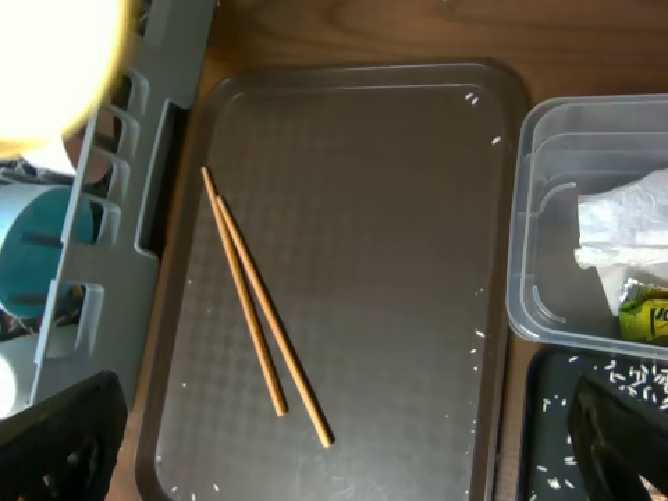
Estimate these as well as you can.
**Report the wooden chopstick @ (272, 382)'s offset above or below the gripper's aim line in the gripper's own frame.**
Go 18.6 centimeters down.

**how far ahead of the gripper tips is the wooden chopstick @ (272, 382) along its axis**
Looks like 22.4 centimeters.

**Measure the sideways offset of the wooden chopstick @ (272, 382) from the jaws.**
Looks like 5.9 centimeters to the left.

